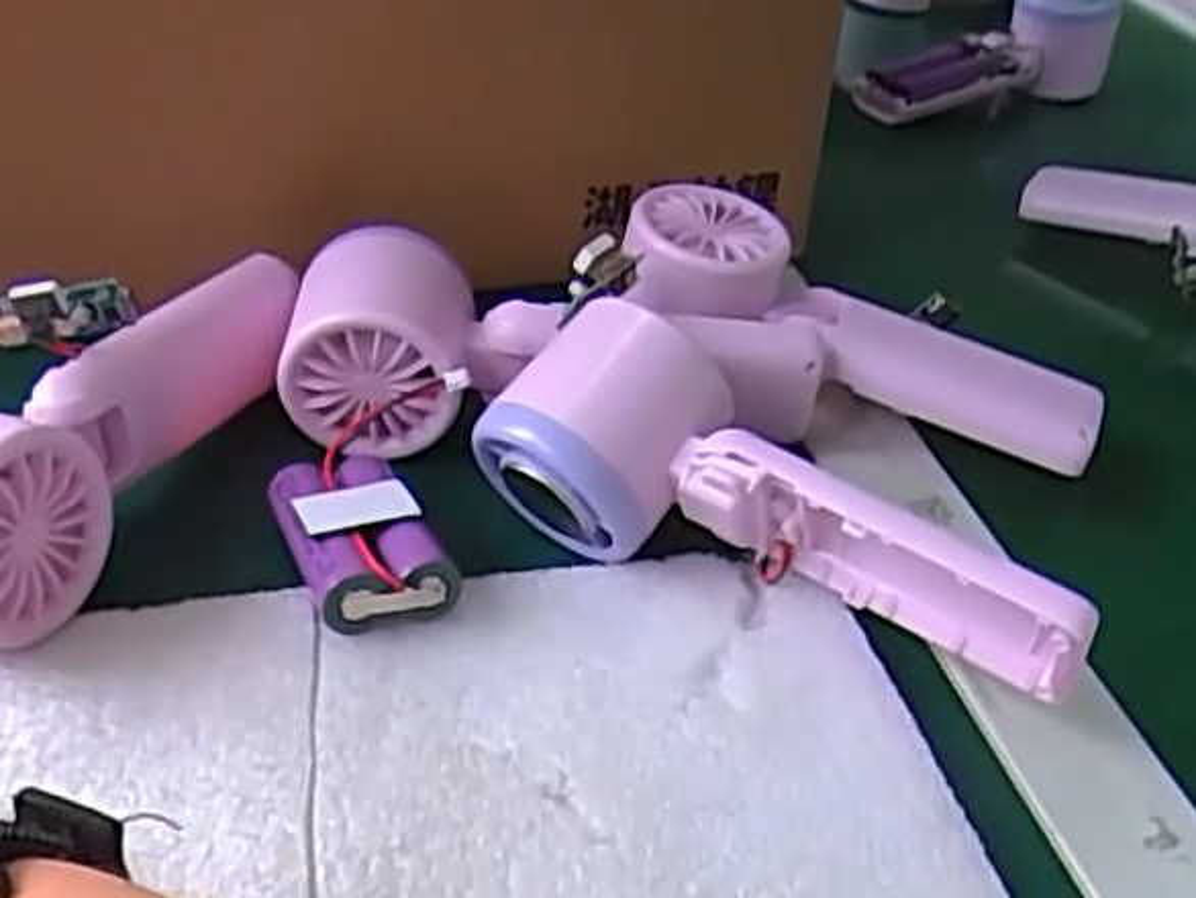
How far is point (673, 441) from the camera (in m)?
0.306
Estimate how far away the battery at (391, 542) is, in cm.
34.3
